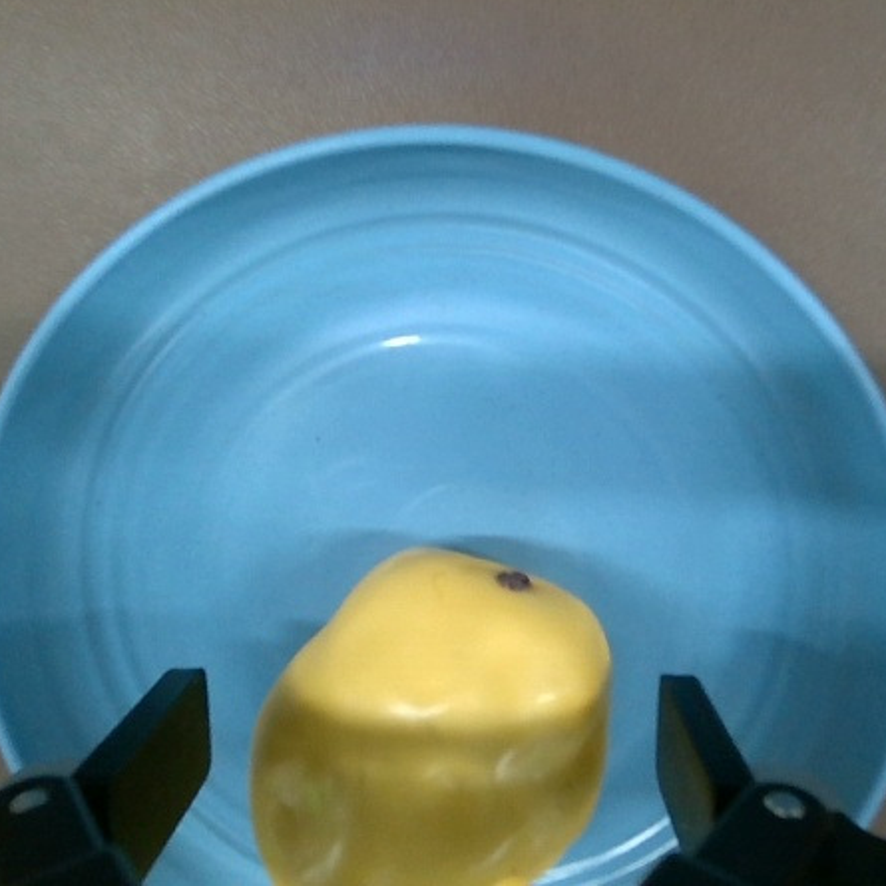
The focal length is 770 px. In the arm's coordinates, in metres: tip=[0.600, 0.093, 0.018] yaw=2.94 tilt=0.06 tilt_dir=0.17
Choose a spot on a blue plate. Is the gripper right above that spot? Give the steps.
Blue plate: pixel (488, 343)
Spot straight below the gripper: (440, 691)
Error right in the image ≈ 0.010 m
Error up in the image ≈ 0.074 m
Image right, in the arm's axes = (cos(yaw), sin(yaw)) = (cos(2.94), sin(2.94)) = (-0.980, 0.200)
Image up, in the arm's axes = (-sin(yaw), cos(yaw)) = (-0.200, -0.980)
Move = error right * image right + error up * image up = 0.010 * (-0.980, 0.200) + 0.074 * (-0.200, -0.980) = (-0.025, -0.071) m
New position = tip + move = (0.600, 0.093) + (-0.025, -0.071) = (0.575, 0.022) m
Length of the move = sqrt((-0.025)^2 + (-0.071)^2) = 0.075 m
Lined up (within 0.02 m)? 0.075 >= 0.02, so no
